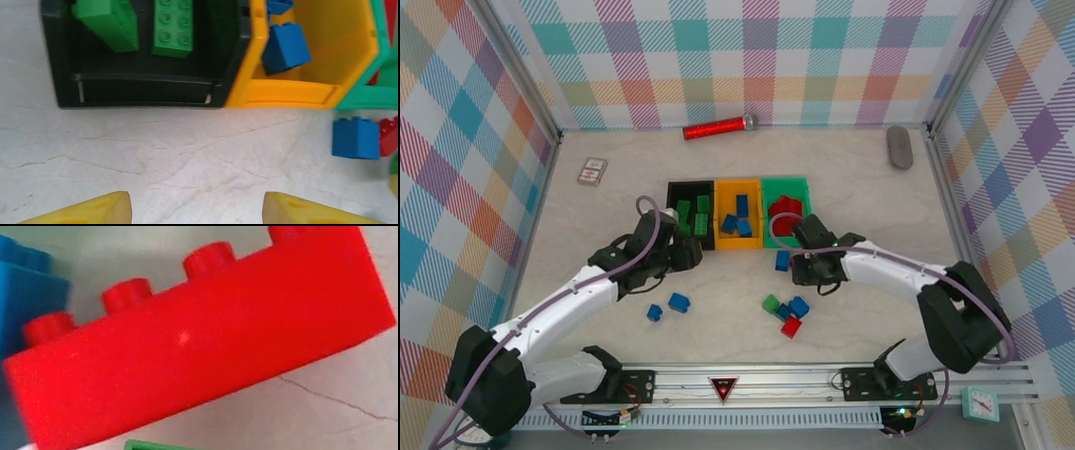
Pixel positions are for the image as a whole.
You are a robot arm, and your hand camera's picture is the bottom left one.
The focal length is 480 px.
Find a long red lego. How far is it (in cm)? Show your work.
Location: (191, 348)
Edges: (16, 400), (371, 258)
Size in pixels = √((371 - 16)² + (400 - 258)²) = 382 px
Actual size ≈ 6.3 cm
Distance from the camera = focal length × actual size / size in pixels = 480 × 6.3 / 382 = 7.9 cm
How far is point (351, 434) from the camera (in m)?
0.109
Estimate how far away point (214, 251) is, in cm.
8.1
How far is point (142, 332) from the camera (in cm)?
7.9
